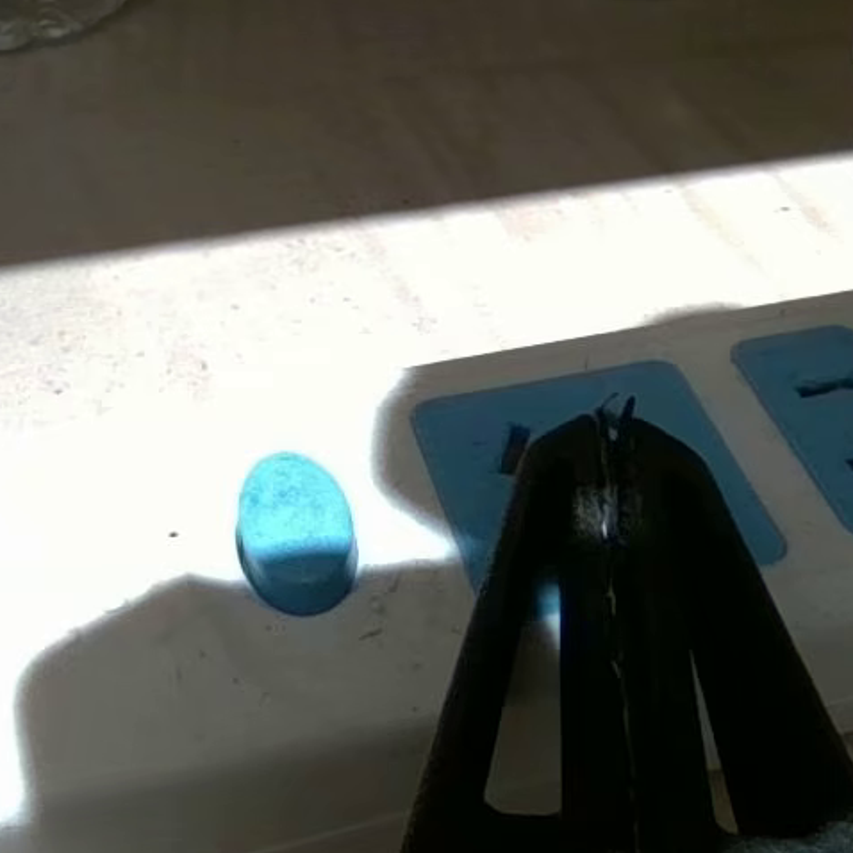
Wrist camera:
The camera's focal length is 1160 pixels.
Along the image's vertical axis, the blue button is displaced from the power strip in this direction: up.
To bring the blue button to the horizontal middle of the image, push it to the right.
